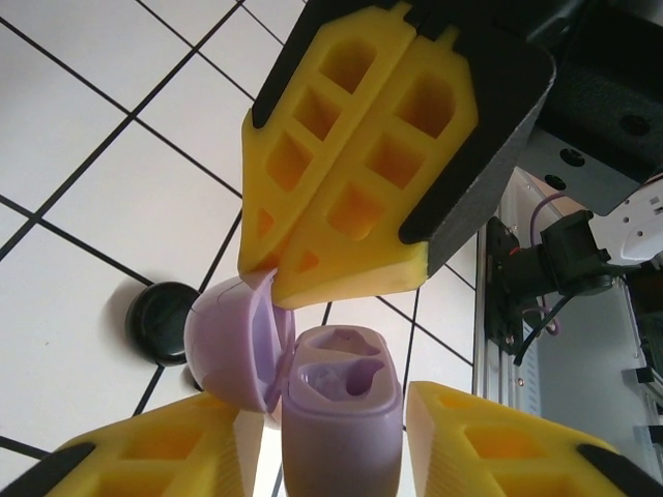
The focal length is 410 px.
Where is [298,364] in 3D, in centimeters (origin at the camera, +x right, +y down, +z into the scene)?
(-0.6, 2.1, 7.6)

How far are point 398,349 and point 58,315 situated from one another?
0.876 feet

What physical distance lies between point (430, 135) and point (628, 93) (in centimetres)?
4.3

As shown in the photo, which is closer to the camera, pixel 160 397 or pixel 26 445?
pixel 26 445

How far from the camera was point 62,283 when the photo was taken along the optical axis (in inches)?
8.70

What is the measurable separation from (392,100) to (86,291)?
21.6 centimetres

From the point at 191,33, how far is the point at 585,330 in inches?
28.85

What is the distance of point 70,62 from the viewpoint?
10.55 inches

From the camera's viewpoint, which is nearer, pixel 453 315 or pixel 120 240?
pixel 120 240

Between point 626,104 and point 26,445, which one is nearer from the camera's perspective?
point 626,104

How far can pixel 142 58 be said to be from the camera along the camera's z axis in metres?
0.305

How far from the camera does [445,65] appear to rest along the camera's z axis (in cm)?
7.4

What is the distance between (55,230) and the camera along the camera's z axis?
0.228 meters

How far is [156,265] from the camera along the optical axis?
0.258 metres

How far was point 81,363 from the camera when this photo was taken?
8.41 inches

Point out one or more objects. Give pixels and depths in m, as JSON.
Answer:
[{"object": "counter", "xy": [93, 197], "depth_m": 0.248}, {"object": "round black case", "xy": [161, 321], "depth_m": 0.229}, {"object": "purple charging case", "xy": [342, 414], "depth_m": 0.061}]

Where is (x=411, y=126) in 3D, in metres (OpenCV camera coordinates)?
(0.015, -0.023, 0.077)

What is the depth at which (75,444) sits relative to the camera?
63 mm
